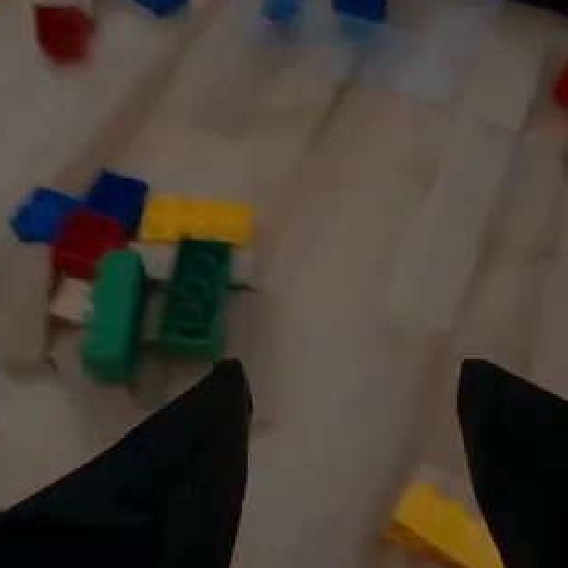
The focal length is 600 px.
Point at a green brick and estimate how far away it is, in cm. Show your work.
Pixel: (119, 291)
Edge pixels: (106, 382), (120, 250)
Span in the image = sqrt((120 - 106)**2 + (382 - 250)**2) = 133 px
Real span ~ 6.9 cm
Depth = focal length * real span / span in the image = 600 * 6.9 / 133 = 31.1 cm
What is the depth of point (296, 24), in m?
0.468
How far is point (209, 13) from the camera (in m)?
0.501
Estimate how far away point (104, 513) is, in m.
0.055
